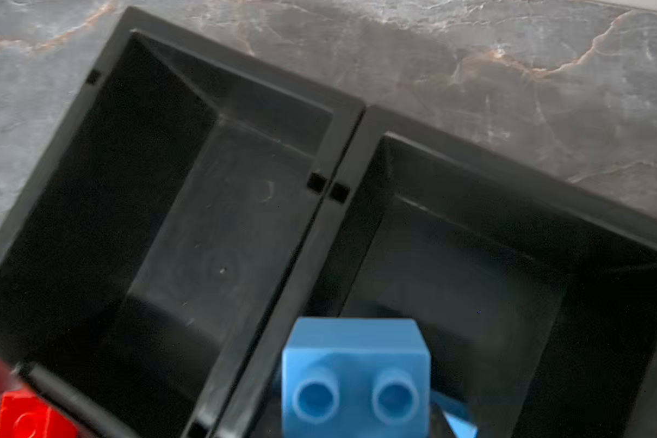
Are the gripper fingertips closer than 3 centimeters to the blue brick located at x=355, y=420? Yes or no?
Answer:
yes
